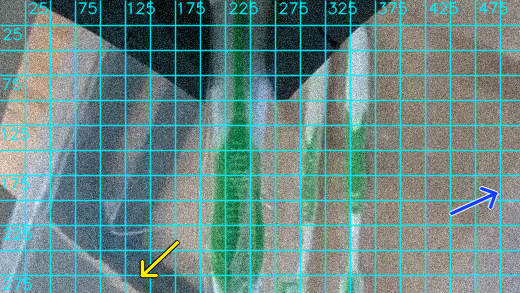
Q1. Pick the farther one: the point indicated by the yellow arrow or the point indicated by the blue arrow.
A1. point indicated by the yellow arrow

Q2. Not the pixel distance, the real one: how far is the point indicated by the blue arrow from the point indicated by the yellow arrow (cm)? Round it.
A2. 26

